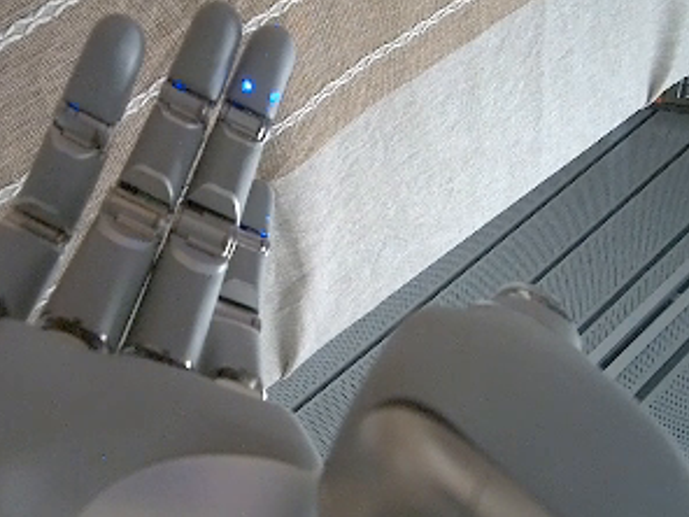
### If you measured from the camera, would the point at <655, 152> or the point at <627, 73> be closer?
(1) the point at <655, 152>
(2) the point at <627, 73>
2

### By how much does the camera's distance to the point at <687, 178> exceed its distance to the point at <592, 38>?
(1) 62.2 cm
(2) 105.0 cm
2

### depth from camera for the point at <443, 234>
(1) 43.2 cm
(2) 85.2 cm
2

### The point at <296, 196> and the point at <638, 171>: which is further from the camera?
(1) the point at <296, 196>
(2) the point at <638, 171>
2

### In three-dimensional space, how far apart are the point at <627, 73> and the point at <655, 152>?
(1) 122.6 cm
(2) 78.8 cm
1

